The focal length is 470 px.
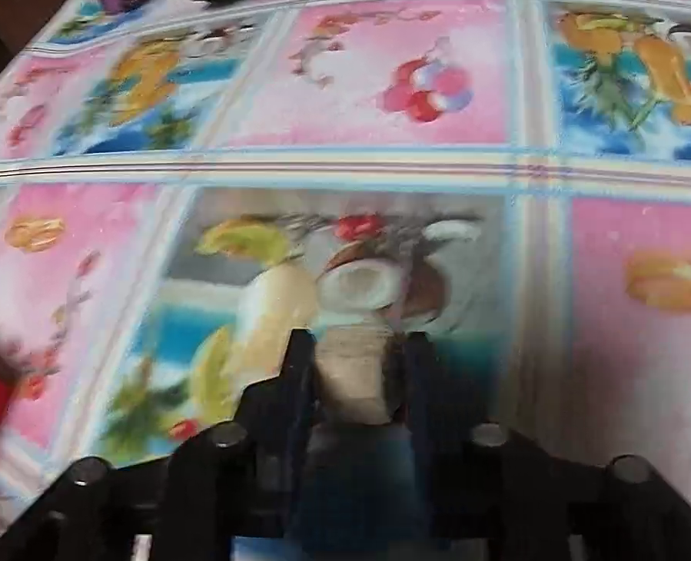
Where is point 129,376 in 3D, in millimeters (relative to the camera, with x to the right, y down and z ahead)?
(-74, 35, 149)

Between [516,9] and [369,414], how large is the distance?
213 millimetres

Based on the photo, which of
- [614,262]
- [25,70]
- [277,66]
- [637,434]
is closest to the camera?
[637,434]

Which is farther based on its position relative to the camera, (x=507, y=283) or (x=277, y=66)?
(x=277, y=66)

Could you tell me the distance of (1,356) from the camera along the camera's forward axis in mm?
168

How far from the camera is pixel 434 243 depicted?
148 mm

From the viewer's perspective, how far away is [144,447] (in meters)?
0.135

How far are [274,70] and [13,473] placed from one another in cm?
22.1

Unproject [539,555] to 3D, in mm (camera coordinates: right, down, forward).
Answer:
(25, 38, 52)

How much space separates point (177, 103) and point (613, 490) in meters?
0.247

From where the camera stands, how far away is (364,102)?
0.191 m

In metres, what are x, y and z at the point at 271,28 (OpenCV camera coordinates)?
(-0.045, -0.147, 0.247)

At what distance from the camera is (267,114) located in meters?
0.202

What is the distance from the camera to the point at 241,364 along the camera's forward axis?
0.143 metres

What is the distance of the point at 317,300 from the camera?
148mm

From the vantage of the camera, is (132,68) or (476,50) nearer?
(476,50)

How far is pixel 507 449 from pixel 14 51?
180.1 cm

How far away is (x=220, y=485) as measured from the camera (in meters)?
0.070

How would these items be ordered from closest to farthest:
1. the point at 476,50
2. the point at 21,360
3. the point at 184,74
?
the point at 21,360
the point at 476,50
the point at 184,74

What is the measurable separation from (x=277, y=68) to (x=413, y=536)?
0.214 meters

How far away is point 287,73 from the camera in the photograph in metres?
0.217

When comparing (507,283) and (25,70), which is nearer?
(507,283)

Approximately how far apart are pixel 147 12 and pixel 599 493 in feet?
1.367
